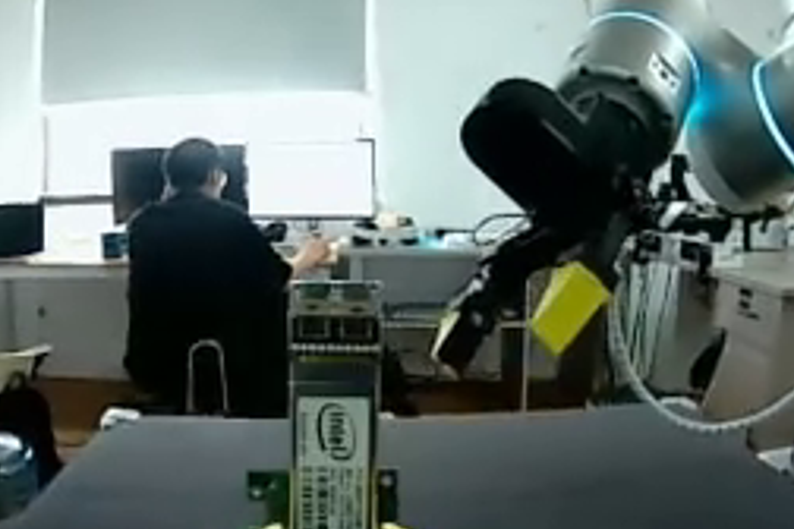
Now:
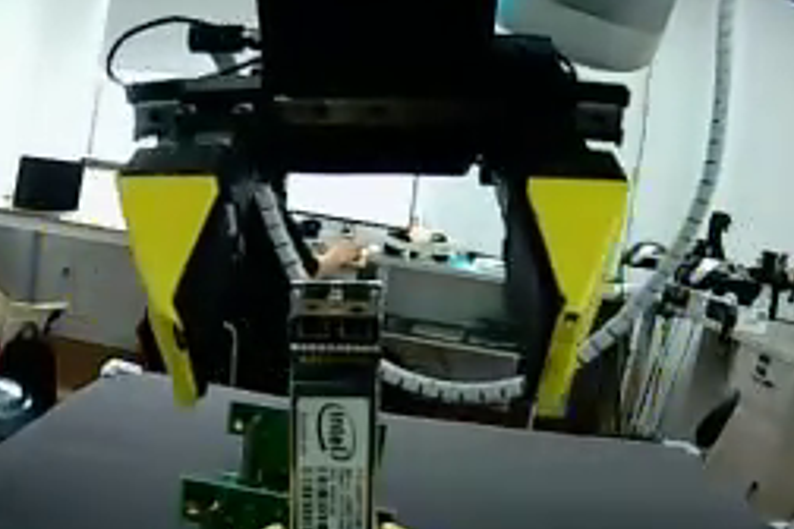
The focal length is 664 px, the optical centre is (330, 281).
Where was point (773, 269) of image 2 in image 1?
[740, 202]
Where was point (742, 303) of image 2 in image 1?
[715, 241]
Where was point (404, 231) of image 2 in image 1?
[370, 219]
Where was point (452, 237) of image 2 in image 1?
[418, 219]
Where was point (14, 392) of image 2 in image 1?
[13, 445]
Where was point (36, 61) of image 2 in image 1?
out of view
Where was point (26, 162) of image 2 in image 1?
out of view
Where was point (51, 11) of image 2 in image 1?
out of view
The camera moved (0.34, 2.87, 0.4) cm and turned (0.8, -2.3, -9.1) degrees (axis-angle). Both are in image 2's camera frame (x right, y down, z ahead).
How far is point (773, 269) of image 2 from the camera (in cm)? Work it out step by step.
In image 1: (740, 202)
Lens distortion: too large to triangulate
Depth ≈ 184.5 cm
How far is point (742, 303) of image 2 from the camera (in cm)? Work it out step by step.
In image 1: (715, 241)
Lens distortion: too large to triangulate
Depth ≈ 193.9 cm
